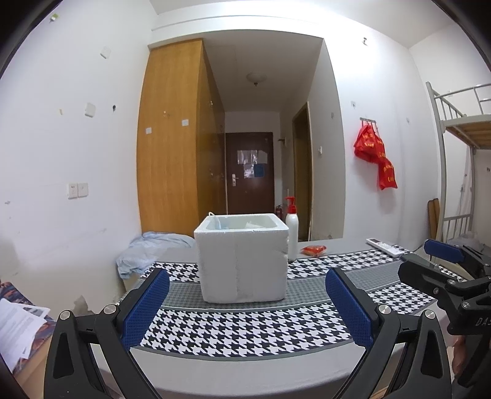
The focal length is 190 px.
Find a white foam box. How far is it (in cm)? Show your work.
Location: (242, 259)
Opposite edges: (197, 259), (288, 257)
Span in pixels = sqrt((288 - 197)^2 + (259 - 257)^2) = 91 px
Physical span: about 17.4 cm
Depth = focal length * physical span / span in pixels = 190 * 17.4 / 91 = 36.3 cm
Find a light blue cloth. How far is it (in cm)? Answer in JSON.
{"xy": [147, 250], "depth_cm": 127.7}
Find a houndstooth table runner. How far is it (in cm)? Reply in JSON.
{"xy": [245, 325], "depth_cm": 30.0}
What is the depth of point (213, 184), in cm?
241.2
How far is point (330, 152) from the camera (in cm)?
167.9
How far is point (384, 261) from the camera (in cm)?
48.2
